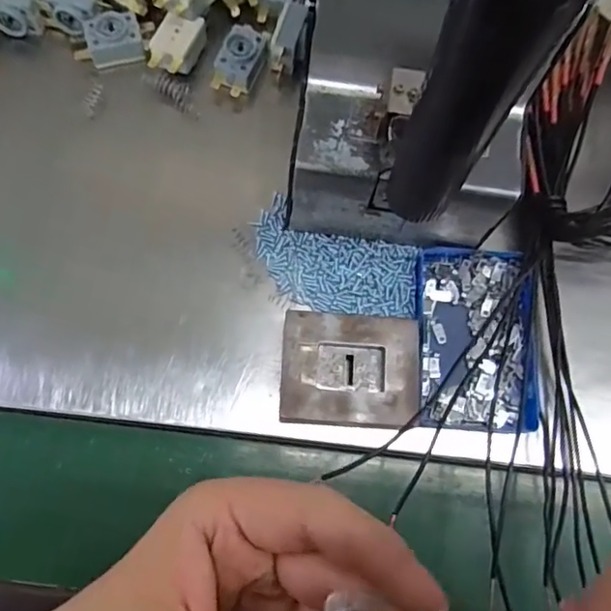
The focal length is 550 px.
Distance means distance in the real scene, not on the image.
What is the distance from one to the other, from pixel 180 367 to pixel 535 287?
22.6 cm

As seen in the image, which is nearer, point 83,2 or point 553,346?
point 553,346

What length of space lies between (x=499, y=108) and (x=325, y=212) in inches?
5.32

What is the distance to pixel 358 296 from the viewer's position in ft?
1.16

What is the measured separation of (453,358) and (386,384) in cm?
5.6

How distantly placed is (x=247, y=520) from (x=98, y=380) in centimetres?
20.5

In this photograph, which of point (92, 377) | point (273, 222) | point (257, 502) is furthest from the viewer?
point (273, 222)

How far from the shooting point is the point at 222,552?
0.527 feet

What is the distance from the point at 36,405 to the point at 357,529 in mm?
253

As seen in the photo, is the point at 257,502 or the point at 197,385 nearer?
the point at 257,502

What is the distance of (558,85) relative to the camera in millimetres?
391

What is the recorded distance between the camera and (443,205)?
0.28 metres

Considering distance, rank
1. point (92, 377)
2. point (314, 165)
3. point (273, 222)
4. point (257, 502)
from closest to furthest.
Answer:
point (257, 502), point (314, 165), point (92, 377), point (273, 222)

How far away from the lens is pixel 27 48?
0.42m

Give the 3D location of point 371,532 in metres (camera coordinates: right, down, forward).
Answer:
(0.018, 0.061, 0.143)

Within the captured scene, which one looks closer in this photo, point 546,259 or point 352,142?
point 352,142

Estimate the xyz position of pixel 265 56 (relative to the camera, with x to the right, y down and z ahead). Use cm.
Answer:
(-3.0, -17.8, 41.4)

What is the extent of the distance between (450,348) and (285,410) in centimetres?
11.4

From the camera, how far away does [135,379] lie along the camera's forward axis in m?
0.33

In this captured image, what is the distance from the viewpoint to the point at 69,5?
1.291 ft

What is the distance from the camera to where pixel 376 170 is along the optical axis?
300mm

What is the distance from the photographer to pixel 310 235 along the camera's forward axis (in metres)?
0.37

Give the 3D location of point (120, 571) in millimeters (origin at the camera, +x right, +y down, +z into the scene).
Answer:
(-61, 87, 170)
